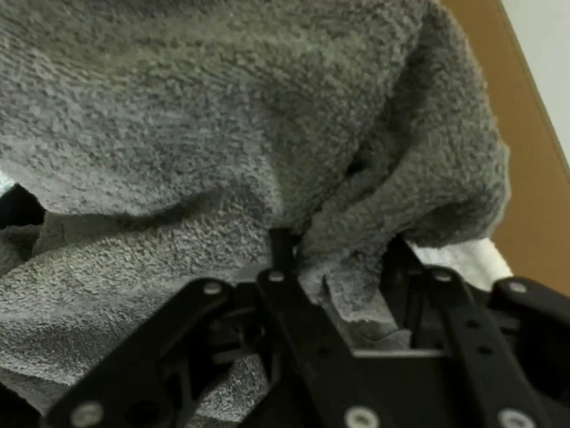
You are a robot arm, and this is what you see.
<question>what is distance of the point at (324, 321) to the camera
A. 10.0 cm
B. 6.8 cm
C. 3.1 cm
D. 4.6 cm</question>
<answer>A. 10.0 cm</answer>
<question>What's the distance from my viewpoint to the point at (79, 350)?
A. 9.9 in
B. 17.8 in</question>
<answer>A. 9.9 in</answer>
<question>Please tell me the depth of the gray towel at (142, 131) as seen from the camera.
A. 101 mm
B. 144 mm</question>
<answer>B. 144 mm</answer>
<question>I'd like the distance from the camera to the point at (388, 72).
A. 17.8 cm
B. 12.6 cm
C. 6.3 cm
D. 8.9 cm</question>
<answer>B. 12.6 cm</answer>
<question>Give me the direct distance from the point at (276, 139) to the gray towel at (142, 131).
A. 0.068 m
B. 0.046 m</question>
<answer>B. 0.046 m</answer>
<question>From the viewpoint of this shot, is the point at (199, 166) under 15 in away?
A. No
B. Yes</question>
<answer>B. Yes</answer>
